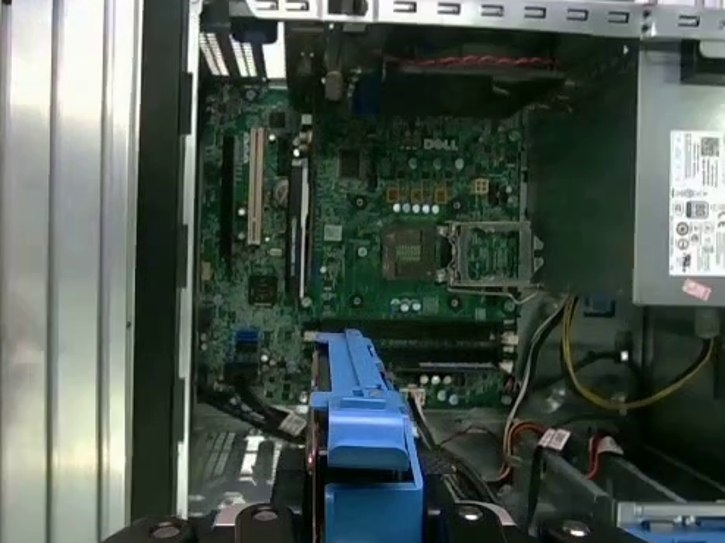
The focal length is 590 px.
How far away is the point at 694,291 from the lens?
32.4cm

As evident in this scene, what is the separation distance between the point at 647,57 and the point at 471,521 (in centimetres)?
29.1

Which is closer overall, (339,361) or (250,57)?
(339,361)

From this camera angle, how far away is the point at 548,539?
114 mm

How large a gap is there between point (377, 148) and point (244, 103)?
10.7 centimetres

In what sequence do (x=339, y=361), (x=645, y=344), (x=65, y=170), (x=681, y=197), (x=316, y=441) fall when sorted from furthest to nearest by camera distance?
(x=645, y=344), (x=65, y=170), (x=681, y=197), (x=339, y=361), (x=316, y=441)

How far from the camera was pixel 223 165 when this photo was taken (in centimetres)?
42.6

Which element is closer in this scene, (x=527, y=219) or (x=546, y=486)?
(x=546, y=486)

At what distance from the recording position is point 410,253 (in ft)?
1.470

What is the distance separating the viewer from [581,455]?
0.425 meters

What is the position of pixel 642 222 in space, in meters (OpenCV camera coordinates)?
(0.149, -0.027, 0.321)

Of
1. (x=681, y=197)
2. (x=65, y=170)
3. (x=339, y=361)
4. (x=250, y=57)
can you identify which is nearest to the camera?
(x=339, y=361)

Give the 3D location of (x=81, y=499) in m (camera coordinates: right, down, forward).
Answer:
(-0.221, 0.179, 0.445)

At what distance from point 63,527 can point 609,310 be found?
46.5cm

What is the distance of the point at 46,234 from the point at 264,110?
19.6cm

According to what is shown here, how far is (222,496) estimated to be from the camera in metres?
0.315

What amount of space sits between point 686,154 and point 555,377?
212 mm

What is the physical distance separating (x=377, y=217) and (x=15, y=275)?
28.6cm

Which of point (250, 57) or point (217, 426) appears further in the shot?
point (217, 426)

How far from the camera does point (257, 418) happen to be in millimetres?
384

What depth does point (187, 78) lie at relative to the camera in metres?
0.279

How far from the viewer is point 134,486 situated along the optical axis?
0.910 ft

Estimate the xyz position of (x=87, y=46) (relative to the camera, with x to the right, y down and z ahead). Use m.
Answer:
(-0.216, -0.177, 0.435)
